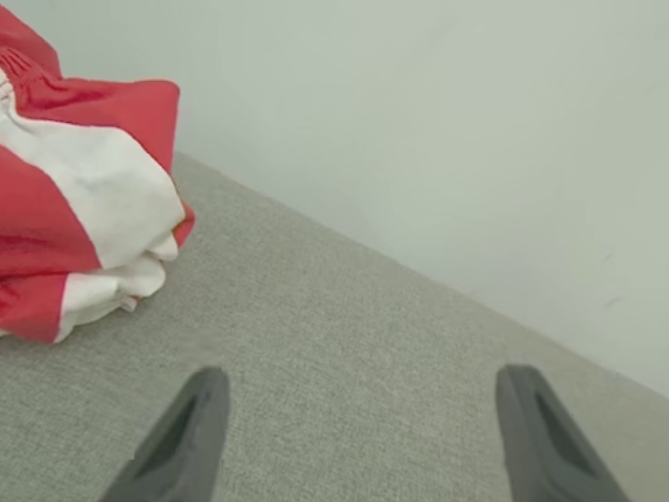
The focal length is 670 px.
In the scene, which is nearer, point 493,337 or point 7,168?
point 7,168

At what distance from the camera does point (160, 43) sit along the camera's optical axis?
61.5cm

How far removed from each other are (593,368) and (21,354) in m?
0.391

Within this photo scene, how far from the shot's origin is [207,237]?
385mm

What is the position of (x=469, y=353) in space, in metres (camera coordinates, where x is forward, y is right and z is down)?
(0.402, 0.083, 0.063)

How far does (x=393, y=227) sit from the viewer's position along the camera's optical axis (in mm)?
646

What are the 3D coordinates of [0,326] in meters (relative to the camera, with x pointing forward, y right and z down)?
(0.238, -0.120, 0.027)

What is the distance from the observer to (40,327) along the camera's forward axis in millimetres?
243

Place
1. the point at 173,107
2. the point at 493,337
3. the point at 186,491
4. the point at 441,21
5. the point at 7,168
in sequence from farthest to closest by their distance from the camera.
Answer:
1. the point at 441,21
2. the point at 493,337
3. the point at 173,107
4. the point at 7,168
5. the point at 186,491

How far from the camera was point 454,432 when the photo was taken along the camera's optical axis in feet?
1.054

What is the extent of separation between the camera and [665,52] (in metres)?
0.564

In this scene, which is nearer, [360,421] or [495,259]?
[360,421]

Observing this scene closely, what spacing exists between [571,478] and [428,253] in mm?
573

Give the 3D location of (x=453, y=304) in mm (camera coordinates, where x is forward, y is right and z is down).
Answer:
(457, 81, 37)

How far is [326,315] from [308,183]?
0.965 ft

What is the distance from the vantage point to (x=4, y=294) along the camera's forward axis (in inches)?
9.49

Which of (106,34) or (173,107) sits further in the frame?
(106,34)

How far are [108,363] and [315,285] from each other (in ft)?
0.488

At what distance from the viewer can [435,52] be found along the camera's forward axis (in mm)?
588

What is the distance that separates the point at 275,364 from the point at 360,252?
0.177 meters

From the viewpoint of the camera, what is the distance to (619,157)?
59.6 cm

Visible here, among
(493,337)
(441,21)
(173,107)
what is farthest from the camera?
(441,21)

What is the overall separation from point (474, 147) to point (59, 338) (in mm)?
440
